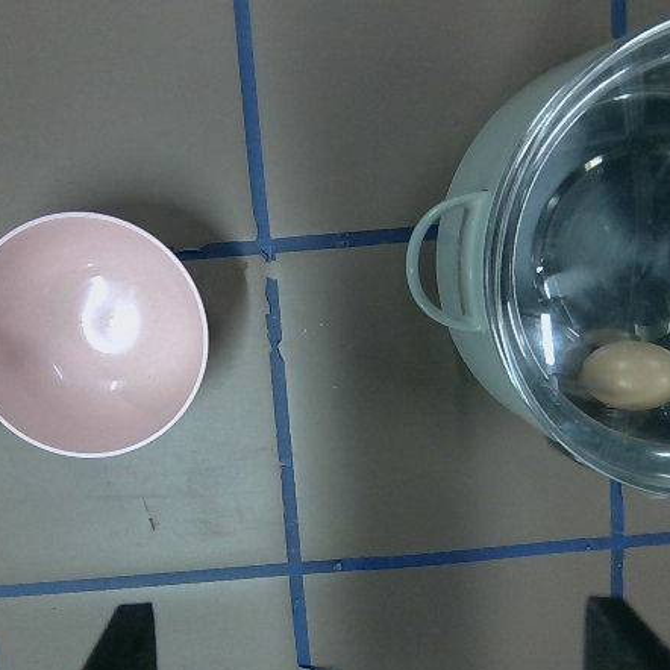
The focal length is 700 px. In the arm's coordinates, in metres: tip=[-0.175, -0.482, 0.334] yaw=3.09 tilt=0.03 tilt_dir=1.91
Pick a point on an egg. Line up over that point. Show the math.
Egg: at (631, 375)
Spot straight below the gripper: (326, 382)
Gap right in the picture ≈ 0.181 m
Gap up in the picture ≈ 0.012 m
Picture right, in the arm's axes = (cos(yaw), sin(yaw)) = (cos(3.09), sin(3.09)) = (-0.999, 0.052)
Picture up, in the arm's axes = (-sin(yaw), cos(yaw)) = (-0.052, -0.999)
Move = gap right · picture right + gap up · picture up = 0.181 · (-0.999, 0.052) + 0.012 · (-0.052, -0.999) = (-0.181, -0.003) m
New position = tip + move = (-0.175, -0.482) + (-0.181, -0.003) = (-0.356, -0.485) m
Length of the move = √((-0.181)² + (-0.003)²) = 0.181 m
Lined up before moving (within 0.02 m)? 0.181 ≥ 0.02, so no
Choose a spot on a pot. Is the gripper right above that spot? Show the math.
Pot: at (614, 216)
Spot straight below the gripper: (326, 382)
Gap right in the picture ≈ 0.179 m
Gap up in the picture ≈ 0.108 m
Picture right, in the arm's axes = (cos(yaw), sin(yaw)) = (cos(3.09), sin(3.09)) = (-0.999, 0.052)
Picture up, in the arm's axes = (-sin(yaw), cos(yaw)) = (-0.052, -0.999)
Move = gap right · picture right + gap up · picture up = 0.179 · (-0.999, 0.052) + 0.108 · (-0.052, -0.999) = (-0.184, -0.099) m
New position = tip + move = (-0.175, -0.482) + (-0.184, -0.099) = (-0.359, -0.581) m
Length of the move = √((-0.184)² + (-0.099)²) = 0.209 m
Lined up (within 0.02 m)? 0.209 ≥ 0.02, so no
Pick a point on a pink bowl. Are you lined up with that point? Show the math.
Pink bowl: at (85, 326)
Spot straight below the gripper: (326, 382)
Gap right in the picture ≈ -0.164 m
Gap up in the picture ≈ 0.043 m
Picture right, in the arm's axes = (cos(yaw), sin(yaw)) = (cos(3.09), sin(3.09)) = (-0.999, 0.052)
Picture up, in the arm's axes = (-sin(yaw), cos(yaw)) = (-0.052, -0.999)
Move = gap right · picture right + gap up · picture up = -0.164 · (-0.999, 0.052) + 0.043 · (-0.052, -0.999) = (0.162, -0.051) m
New position = tip + move = (-0.175, -0.482) + (0.162, -0.051) = (-0.013, -0.533) m
Length of the move = √(0.162² + (-0.051)²) = 0.170 m
Lined up (within 0.02 m)? 0.170 ≥ 0.02, so no
